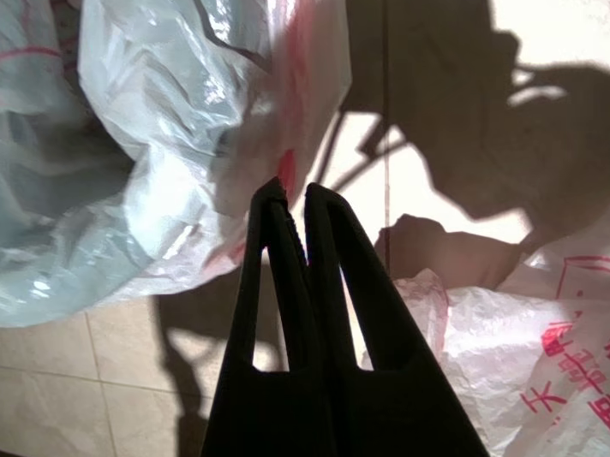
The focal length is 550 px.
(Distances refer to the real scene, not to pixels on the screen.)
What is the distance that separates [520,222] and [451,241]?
0.166 ft

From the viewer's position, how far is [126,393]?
0.569 metres

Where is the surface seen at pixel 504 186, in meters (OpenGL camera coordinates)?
(0.141, 0.030, -0.406)

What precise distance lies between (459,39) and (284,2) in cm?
25.1

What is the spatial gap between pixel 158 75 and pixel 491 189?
30.8 cm

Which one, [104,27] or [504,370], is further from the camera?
[504,370]

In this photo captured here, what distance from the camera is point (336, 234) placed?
0.117m

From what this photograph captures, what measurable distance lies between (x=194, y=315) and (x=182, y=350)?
0.147ft

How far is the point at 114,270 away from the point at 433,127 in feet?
0.921

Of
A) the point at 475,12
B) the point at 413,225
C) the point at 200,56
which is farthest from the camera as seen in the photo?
the point at 413,225

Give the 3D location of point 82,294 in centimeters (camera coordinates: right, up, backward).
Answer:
(-8.3, -2.5, -19.8)

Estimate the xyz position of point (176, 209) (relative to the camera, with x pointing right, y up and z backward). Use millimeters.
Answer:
(-40, 6, -168)

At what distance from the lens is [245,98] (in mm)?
158

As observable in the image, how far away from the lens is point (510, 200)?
1.338 feet

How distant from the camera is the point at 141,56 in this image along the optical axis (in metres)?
0.157

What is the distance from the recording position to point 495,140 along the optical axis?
397 millimetres

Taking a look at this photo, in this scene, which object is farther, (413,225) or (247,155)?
(413,225)

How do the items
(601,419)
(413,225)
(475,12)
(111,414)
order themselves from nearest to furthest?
(601,419) → (475,12) → (413,225) → (111,414)

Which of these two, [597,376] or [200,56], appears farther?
[597,376]

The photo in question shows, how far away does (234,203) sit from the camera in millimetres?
164

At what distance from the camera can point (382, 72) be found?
400mm

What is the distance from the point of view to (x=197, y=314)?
0.507 m

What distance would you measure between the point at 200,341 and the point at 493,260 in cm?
27.1
